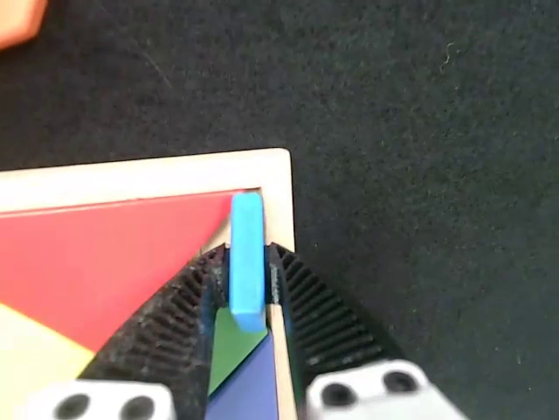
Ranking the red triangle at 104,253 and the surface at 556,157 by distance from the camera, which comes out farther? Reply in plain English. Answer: Of the red triangle at 104,253 and the surface at 556,157, the camera is farther from the surface at 556,157.
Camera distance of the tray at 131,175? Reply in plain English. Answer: The distance between the lens and the tray at 131,175 is 0.122 meters.
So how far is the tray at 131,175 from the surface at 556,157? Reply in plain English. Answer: Measured point to point, the tray at 131,175 and the surface at 556,157 are 0.174 meters apart.
